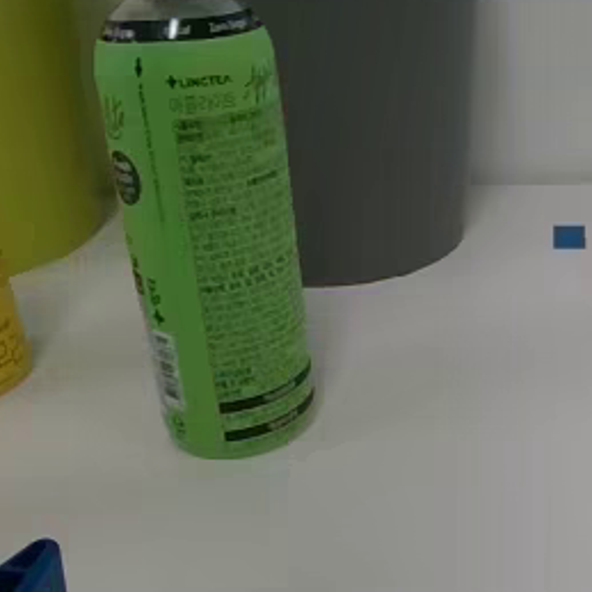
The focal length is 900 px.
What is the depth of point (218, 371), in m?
0.338
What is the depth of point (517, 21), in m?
0.609
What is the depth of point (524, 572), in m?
0.288
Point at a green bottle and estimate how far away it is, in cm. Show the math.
Pixel: (193, 120)
Edges: (118, 185), (285, 157)
Size in pixels = sqrt((285 - 118)**2 + (185 - 157)**2) = 169 px
Actual size ~ 6.0 cm
Depth = focal length * actual size / size in pixels = 900 * 6.0 / 169 = 32.0 cm
